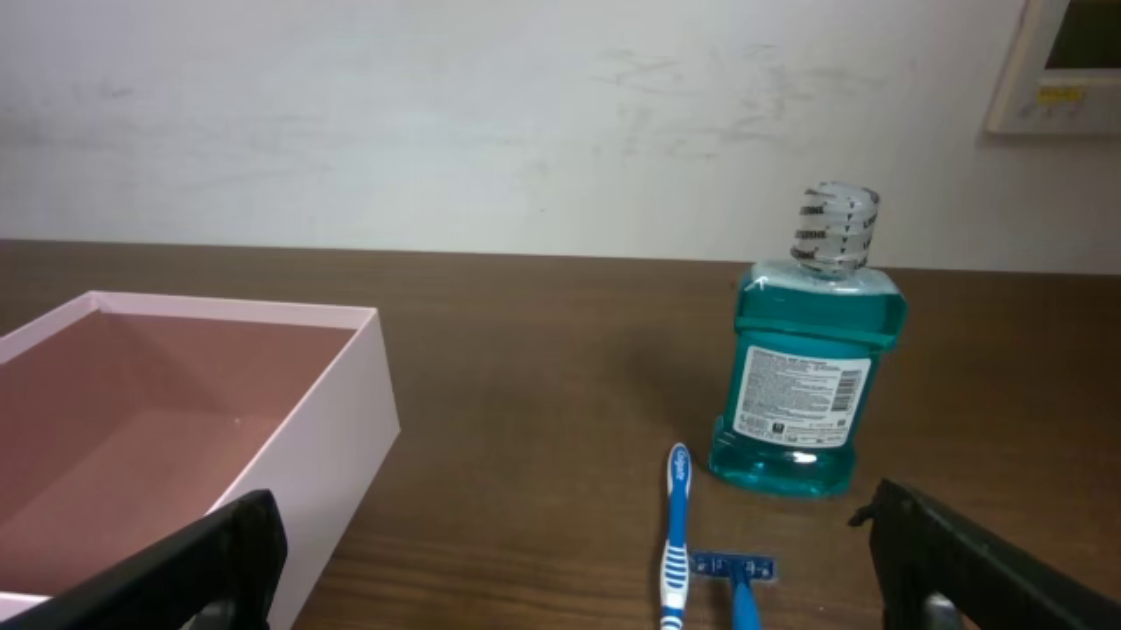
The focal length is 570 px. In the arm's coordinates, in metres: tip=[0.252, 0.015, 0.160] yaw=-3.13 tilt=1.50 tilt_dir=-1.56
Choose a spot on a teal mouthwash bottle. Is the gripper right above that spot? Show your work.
Teal mouthwash bottle: at (818, 305)
Where the gripper would land: below the image
Offset right in the image ≈ 0.119 m
Offset up in the image ≈ 0.165 m
Image right, in the arm's axes = (cos(yaw), sin(yaw)) = (cos(-3.13), sin(-3.13)) = (-1.000, -0.012)
Image up, in the arm's axes = (-sin(yaw), cos(yaw)) = (0.012, -1.000)
Move = offset right × image right + offset up × image up = 0.119 × (-1.000, -0.012) + 0.165 × (0.012, -1.000) = (-0.117, -0.166) m
Goal = tip + move = (0.252, 0.015) + (-0.117, -0.166) = (0.135, -0.151) m
Length of the move = √((-0.117)² + (-0.166)²) = 0.203 m
Lined up (within 0.02 m)? 0.203 ≥ 0.02, so no
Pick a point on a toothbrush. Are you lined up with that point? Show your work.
Toothbrush: at (678, 466)
Where the gripper would land: below the image
Offset right in the image ≈ 0.068 m
Offset up in the image ≈ 0.180 m
Image right, in the arm's axes = (cos(yaw), sin(yaw)) = (cos(-3.13), sin(-3.13)) = (-1.000, -0.012)
Image up, in the arm's axes = (-sin(yaw), cos(yaw)) = (0.012, -1.000)
Move = offset right × image right + offset up × image up = 0.068 × (-1.000, -0.012) + 0.180 × (0.012, -1.000) = (-0.066, -0.181) m
Goal = tip + move = (0.252, 0.015) + (-0.066, -0.181) = (0.186, -0.166) m
Length of the move = √((-0.066)² + (-0.181)²) = 0.193 m
Lined up (within 0.02 m)? 0.193 ≥ 0.02, so no
